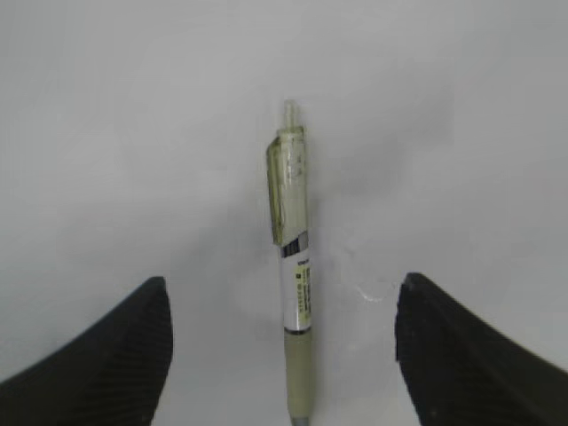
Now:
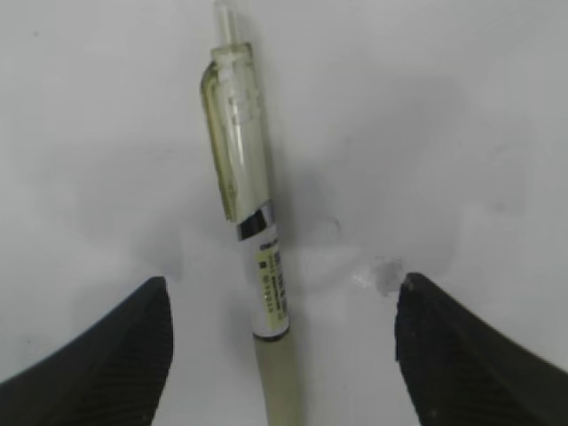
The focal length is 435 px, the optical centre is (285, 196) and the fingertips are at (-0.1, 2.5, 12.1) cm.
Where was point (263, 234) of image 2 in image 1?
[300, 254]
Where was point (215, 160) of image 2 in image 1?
[270, 200]
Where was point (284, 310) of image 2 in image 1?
[309, 311]
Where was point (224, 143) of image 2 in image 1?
[278, 189]
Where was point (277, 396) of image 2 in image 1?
[296, 379]
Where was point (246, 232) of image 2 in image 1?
[288, 252]
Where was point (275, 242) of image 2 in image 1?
[308, 261]
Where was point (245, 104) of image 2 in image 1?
[296, 165]
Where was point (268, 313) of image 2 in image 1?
[298, 312]
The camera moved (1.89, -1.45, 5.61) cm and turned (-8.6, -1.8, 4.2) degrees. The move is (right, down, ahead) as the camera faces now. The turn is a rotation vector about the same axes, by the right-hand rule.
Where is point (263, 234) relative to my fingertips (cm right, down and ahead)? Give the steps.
Match in image 1: (300, 254)
Lens distortion: small
Corrected for the turn = (300, 254) rotated by (8.6, 1.8, -4.2) degrees = (315, 187)
Parallax in x = 315 - 263 = 52 px
Pixels from centre = 315 - 285 = 30 px
Depth = (focal length × move right - pixels from centre × move ahead) / parallax = (435 × 1.89 - 30 × 5.61) / 52 = (822.15 - 168.3) / 52 = 653.85 / 52 = 12.6 cm
Right of the camera = (x - centre x) × depth / focal length = (263 - 285) × 12.6 / 435 = -0.6 cm
Down from the camera = (y - centre y) × depth / focal length = (234 - 196) × 12.6 / 435 = 1.1 cm
Offset = (right, down, depth) - fingertips = (-0.6, 1.1, 12.6) - (-0.1, 2.5, 12.1) = (-0.5, -1.4, 0.5) cm
Would closing now pinch that exact spot? maybe
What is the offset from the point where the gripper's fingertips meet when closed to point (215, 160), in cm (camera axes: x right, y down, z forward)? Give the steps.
Match in image 1: (270, 200)
Lens distortion: small
Corrected for the turn = (270, 200) rotated by (8.6, 1.8, -4.2) degrees = (282, 135)
Parallax in x = 282 - 215 = 67 px
Pixels from centre = 282 - 285 = -3 px
Depth = (focal length × move right - pixels from centre × move ahead) / parallax = (435 × 1.89 - (-3) × 5.61) / 67 = (822.15 - (-16.83)) / 67 = 838.98 / 67 = 12.5 cm
Right of the camera = (x - centre x) × depth / focal length = (215 - 285) × 12.5 / 435 = -2.0 cm
Down from the camera = (y - centre y) × depth / focal length = (160 - 196) × 12.5 / 435 = -1.0 cm
Offset = (right, down, depth) - fingertips = (-2.0, -1.0, 12.5) - (-0.1, 2.5, 12.1) = (-1.9, -3.5, 0.4) cm
Would closing now pinch that exact spot? no
